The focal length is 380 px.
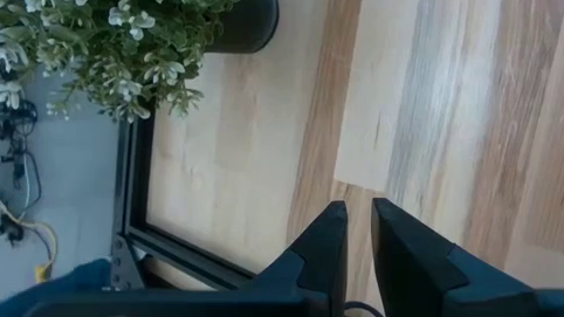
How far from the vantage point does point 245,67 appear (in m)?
0.347

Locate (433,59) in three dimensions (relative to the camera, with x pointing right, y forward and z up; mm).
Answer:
(104, 248, 68)

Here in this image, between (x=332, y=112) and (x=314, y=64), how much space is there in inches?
1.68

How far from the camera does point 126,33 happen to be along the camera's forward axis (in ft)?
0.644

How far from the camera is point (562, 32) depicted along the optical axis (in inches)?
7.99

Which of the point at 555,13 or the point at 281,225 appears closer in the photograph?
the point at 555,13

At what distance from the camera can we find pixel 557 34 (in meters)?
0.205

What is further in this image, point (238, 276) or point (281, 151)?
point (238, 276)

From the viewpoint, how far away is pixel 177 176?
1.350 ft

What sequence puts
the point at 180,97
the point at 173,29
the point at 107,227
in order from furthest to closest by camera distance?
the point at 107,227 → the point at 180,97 → the point at 173,29

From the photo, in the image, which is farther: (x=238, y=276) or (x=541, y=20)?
(x=238, y=276)

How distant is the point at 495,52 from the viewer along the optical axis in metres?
0.225

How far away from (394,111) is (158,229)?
0.966 ft

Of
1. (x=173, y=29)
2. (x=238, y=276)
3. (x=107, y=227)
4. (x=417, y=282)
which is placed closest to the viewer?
(x=417, y=282)

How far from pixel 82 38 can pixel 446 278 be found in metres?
0.197

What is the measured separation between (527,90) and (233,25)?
0.204m

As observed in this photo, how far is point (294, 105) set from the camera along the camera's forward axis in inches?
12.53

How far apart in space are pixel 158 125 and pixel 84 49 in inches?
9.44

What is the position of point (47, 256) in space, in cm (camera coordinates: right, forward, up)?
(-144.7, 251.0, -60.9)

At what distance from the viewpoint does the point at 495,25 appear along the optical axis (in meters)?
0.224

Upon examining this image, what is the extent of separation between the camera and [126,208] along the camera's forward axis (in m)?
0.440

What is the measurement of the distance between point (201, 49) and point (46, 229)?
107.01 inches

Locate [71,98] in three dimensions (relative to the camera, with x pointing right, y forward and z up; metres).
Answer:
(-0.134, 0.257, 0.039)
